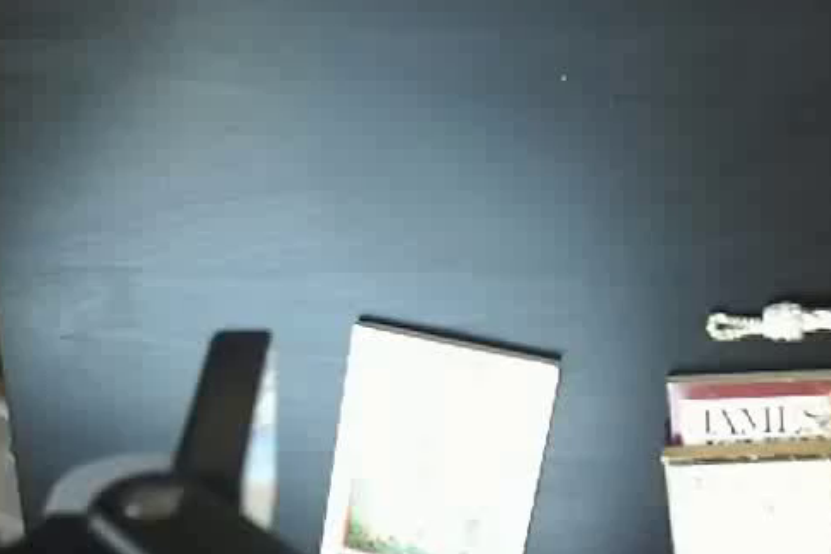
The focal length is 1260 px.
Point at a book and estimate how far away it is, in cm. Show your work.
Location: (442, 397)
Endpoints: (334, 453), (534, 493)
Size in pixels = √((534 − 334)² + (493 − 453)²) = 204 px
True size ≈ 13.6 cm
Distance from the camera = focal length × true size / size in pixels = 1260 × 13.6 / 204 = 84.0 cm
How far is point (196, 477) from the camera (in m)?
0.121
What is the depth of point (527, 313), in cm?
79.8
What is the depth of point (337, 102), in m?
0.781
